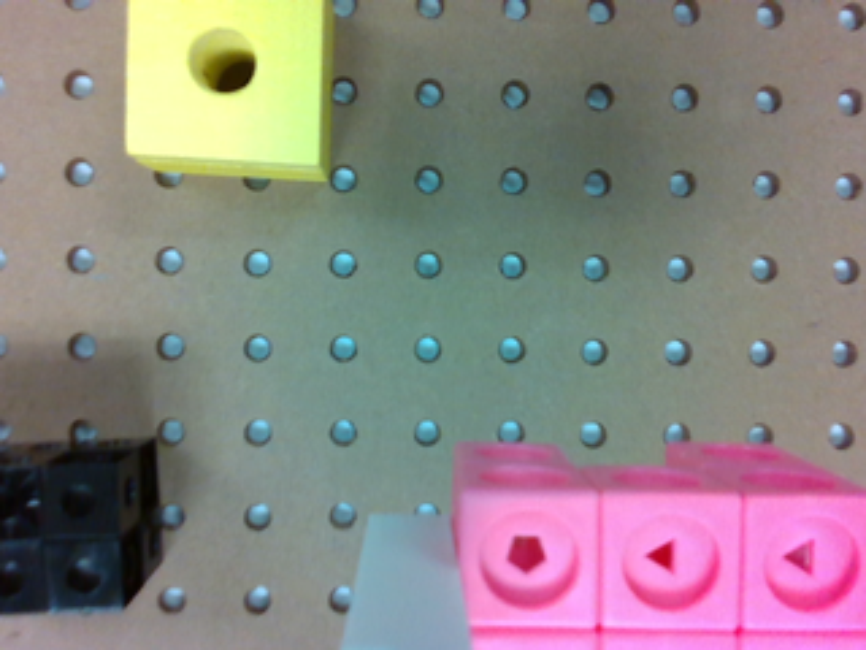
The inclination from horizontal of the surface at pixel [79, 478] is 3 degrees.
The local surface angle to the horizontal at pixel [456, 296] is 0 degrees.
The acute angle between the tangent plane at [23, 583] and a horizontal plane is 3 degrees.
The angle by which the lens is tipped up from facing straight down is 3 degrees.
